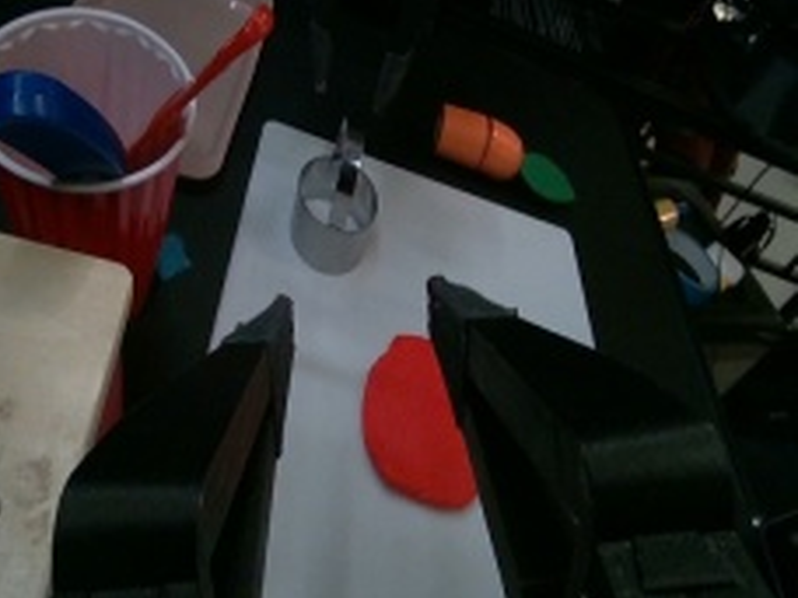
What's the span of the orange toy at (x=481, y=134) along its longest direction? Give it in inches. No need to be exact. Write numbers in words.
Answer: Three inches.
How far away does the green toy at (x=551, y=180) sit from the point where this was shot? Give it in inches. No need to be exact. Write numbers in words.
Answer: Nineteen inches.
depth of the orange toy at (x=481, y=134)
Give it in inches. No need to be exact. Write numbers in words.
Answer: Seventeen inches.
